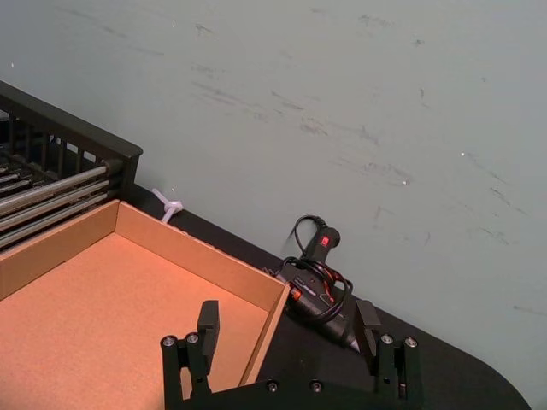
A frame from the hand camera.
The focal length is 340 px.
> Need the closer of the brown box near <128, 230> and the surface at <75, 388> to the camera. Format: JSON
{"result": "surface at <75, 388>"}
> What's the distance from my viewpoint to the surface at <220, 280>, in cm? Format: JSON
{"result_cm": 34.3}
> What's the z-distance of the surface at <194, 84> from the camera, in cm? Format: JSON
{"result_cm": 40.1}
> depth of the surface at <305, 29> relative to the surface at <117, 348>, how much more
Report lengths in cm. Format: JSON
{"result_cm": 9.6}
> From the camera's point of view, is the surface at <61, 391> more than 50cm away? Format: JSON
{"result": false}
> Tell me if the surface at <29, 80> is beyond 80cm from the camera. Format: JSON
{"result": false}
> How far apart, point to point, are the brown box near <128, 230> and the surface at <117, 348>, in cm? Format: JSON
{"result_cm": 13.8}
